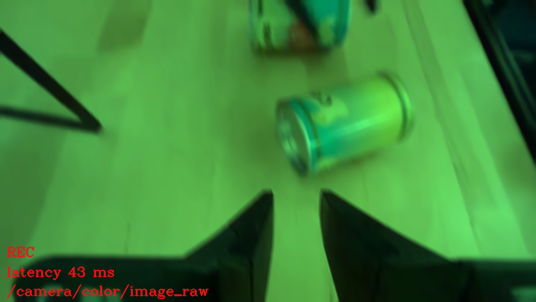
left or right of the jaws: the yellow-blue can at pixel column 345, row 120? right
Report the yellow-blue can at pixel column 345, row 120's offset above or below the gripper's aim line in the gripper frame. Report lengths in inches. up: 0.3 inches
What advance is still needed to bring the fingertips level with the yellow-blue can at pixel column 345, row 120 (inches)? 4.4 inches
